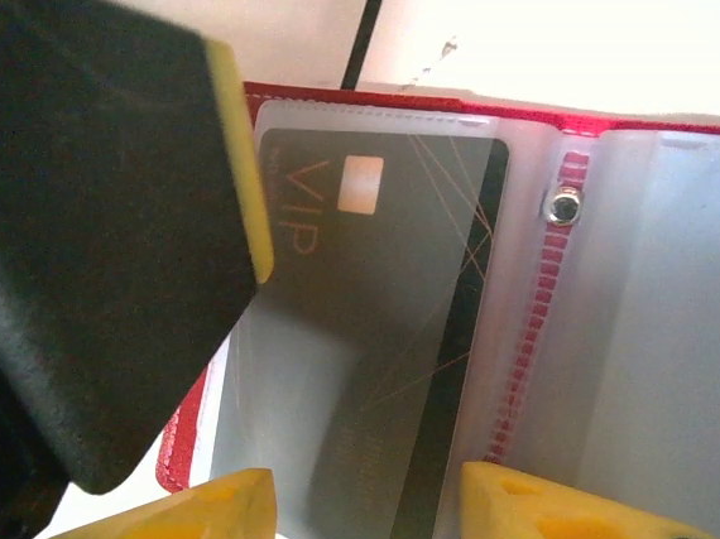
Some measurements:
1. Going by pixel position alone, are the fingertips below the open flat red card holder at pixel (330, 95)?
Yes.
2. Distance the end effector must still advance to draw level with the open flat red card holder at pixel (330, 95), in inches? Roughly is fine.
Looks like 2 inches.
